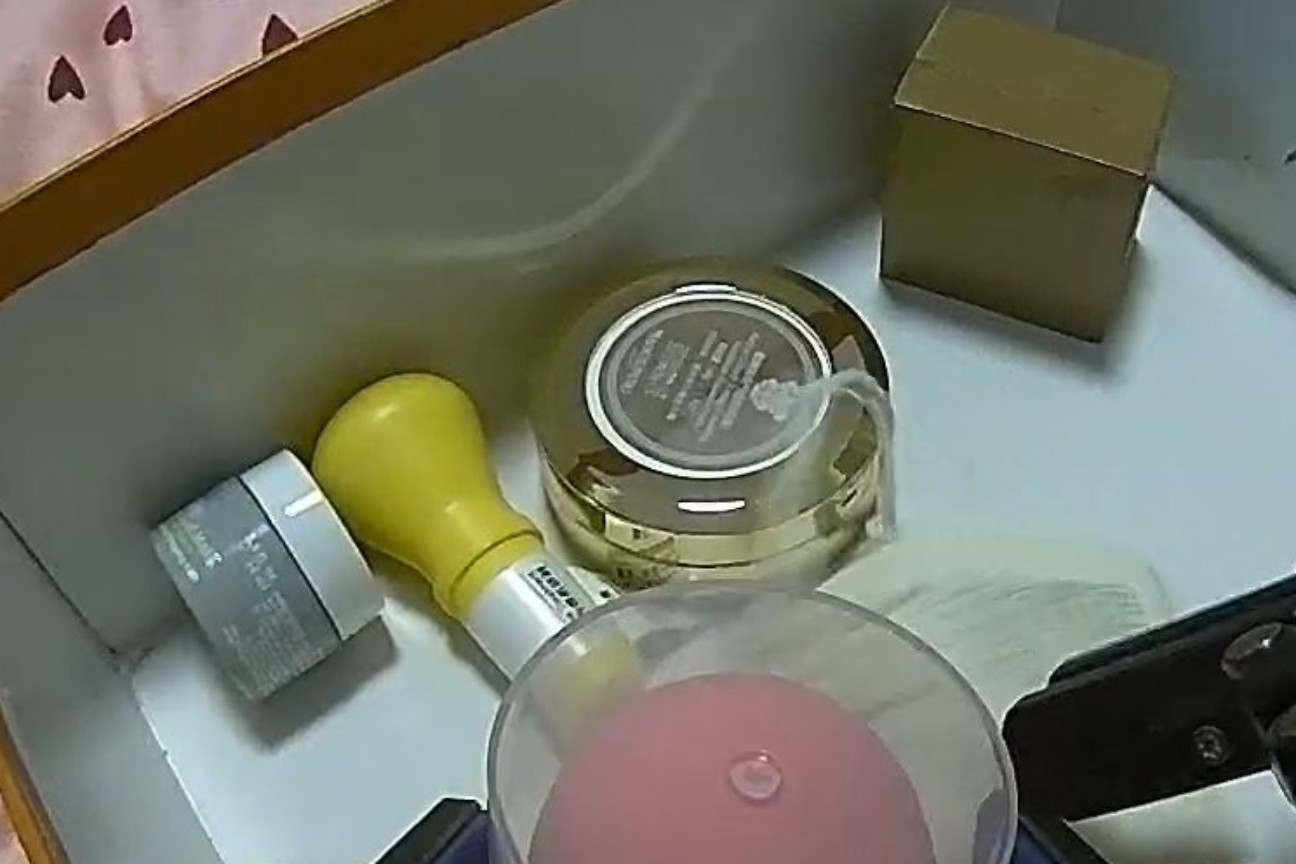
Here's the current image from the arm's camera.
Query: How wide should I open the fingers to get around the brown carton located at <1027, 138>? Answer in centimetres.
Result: 5.6cm
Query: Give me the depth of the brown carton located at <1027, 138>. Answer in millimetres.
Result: 268mm
